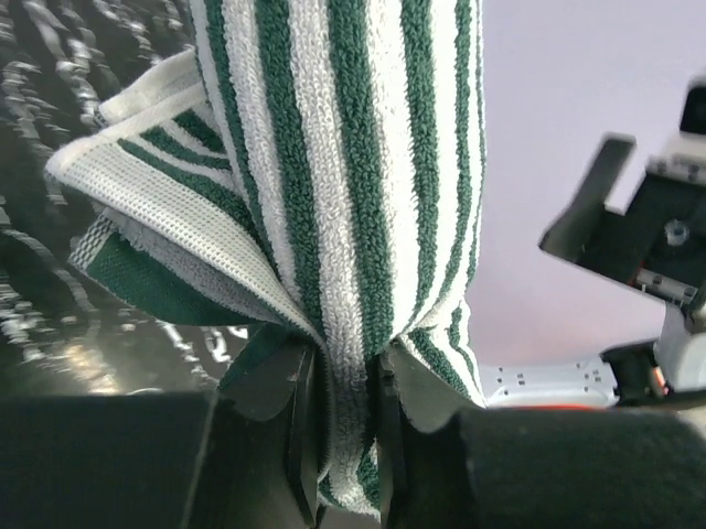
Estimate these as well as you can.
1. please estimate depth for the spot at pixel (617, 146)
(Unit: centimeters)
Roughly 31.8 centimeters from the viewpoint.
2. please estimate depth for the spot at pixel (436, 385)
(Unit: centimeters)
Roughly 8.4 centimeters from the viewpoint.
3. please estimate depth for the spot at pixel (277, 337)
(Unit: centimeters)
Roughly 12.1 centimeters from the viewpoint.
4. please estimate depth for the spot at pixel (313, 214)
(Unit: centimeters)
Roughly 10.4 centimeters from the viewpoint.
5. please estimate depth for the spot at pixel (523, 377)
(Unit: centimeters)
Roughly 59.4 centimeters from the viewpoint.
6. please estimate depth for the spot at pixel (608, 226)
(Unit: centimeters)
Roughly 32.3 centimeters from the viewpoint.
